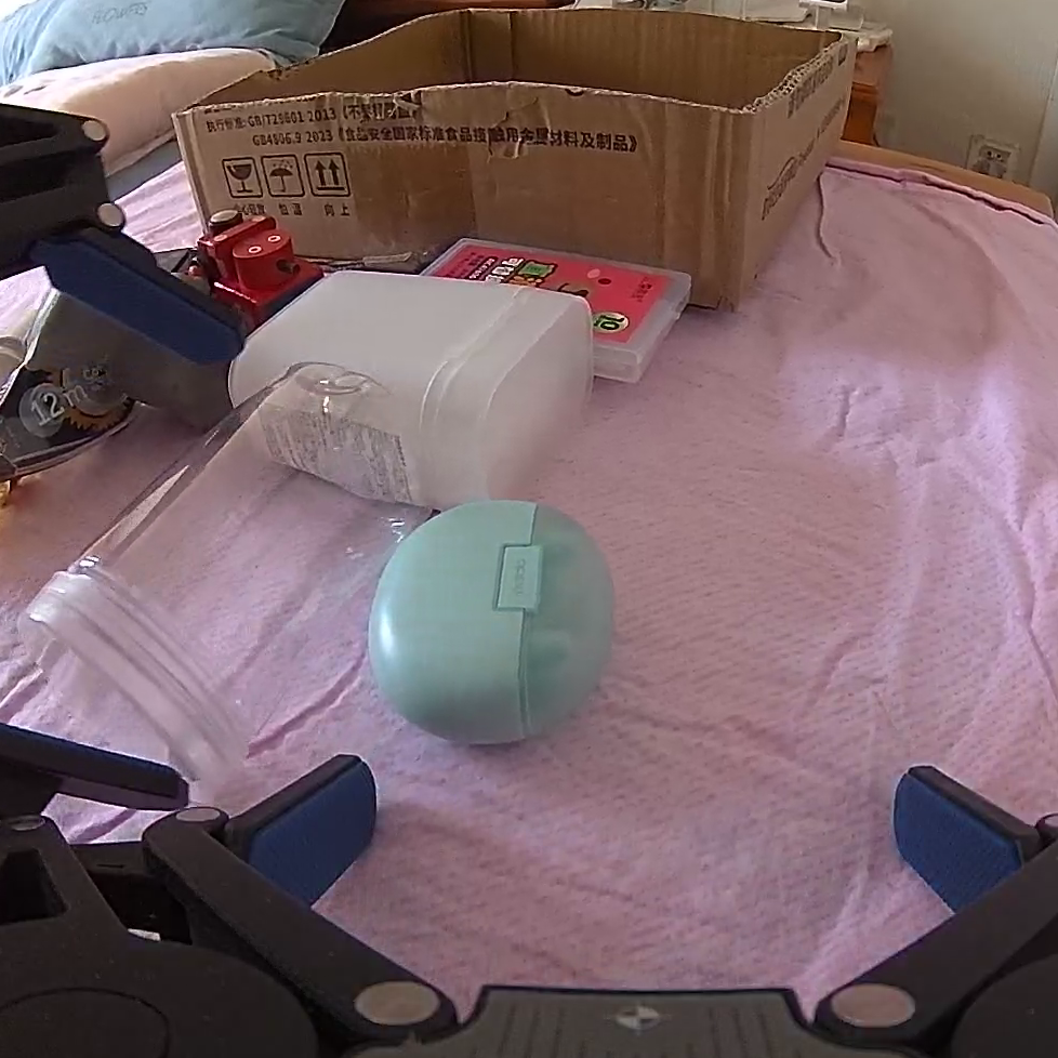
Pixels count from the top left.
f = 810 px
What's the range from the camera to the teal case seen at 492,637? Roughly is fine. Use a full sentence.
From where the picture was taken, the teal case seen at 492,637 is about 15 cm away.
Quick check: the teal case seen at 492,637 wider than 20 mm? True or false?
True
